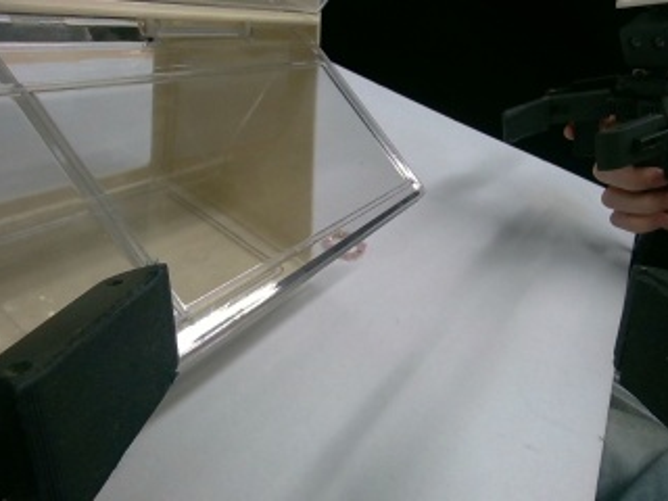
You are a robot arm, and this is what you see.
Prompt: Order the spot at <249, 28> and the spot at <606, 454> by distance to the camera: which is closest?
Response: The spot at <249, 28>

Prompt: Order the spot at <358, 207> and the spot at <541, 103> by distance to the camera: which is closest?
Response: The spot at <358, 207>

Prompt: Order the spot at <142, 343> and the spot at <291, 439> by distance to the camera: which is closest?
Response: The spot at <142, 343>

